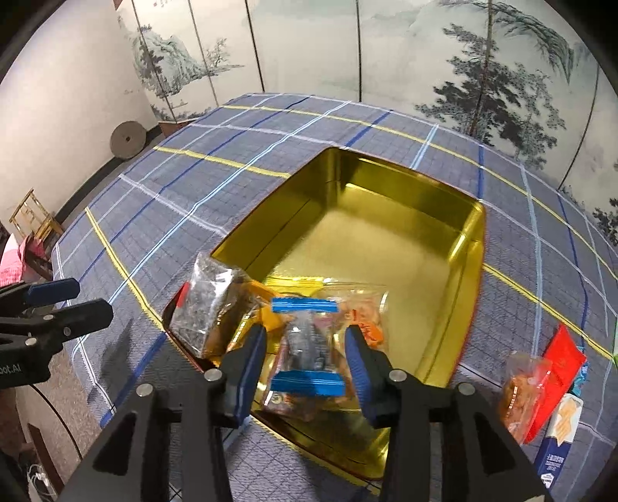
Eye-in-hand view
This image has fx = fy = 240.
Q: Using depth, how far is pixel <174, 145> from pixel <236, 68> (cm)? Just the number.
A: 94.3
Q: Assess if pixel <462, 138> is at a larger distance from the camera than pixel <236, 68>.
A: no
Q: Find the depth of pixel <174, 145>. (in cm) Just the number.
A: 41.0
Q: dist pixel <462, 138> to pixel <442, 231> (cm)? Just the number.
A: 30.5
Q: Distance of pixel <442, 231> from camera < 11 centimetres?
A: no
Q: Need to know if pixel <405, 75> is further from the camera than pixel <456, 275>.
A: yes
